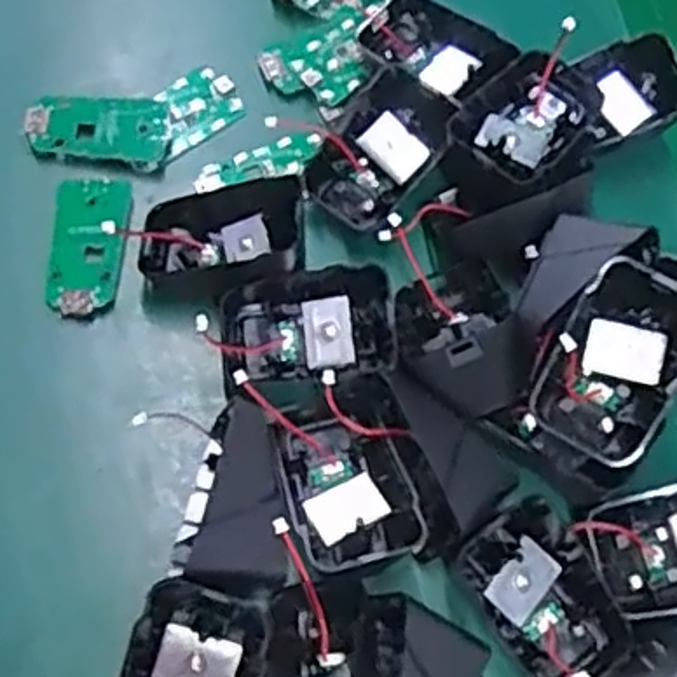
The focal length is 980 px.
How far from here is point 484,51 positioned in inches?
17.97

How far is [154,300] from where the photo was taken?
0.415m

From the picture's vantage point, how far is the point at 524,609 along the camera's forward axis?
36.8 centimetres

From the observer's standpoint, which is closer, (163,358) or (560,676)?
(560,676)

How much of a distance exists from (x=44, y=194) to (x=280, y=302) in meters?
0.117

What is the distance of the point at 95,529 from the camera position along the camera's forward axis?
1.225ft

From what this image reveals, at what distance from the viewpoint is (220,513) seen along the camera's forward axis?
343 millimetres

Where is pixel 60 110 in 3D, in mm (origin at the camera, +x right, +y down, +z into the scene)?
(-126, -103, 436)

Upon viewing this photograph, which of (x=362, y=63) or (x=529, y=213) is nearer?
(x=529, y=213)

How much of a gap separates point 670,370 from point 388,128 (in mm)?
160

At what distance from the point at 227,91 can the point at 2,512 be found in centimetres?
21.2

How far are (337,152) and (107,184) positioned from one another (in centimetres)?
10.3

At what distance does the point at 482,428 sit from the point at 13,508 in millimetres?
182

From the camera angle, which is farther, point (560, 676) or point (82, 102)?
point (82, 102)

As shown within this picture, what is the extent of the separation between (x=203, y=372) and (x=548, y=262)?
0.480ft

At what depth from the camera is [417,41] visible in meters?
0.458

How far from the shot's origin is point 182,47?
46.7 centimetres

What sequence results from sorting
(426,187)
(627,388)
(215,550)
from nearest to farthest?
(215,550), (627,388), (426,187)

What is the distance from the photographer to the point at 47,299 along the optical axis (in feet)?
1.330

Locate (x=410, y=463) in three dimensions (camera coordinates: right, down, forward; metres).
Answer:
(0.028, 0.049, 0.389)

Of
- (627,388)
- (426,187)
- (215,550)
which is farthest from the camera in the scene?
(426,187)

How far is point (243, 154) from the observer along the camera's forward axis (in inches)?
17.47

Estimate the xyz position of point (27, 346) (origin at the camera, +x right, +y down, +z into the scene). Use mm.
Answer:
(-128, 3, 399)
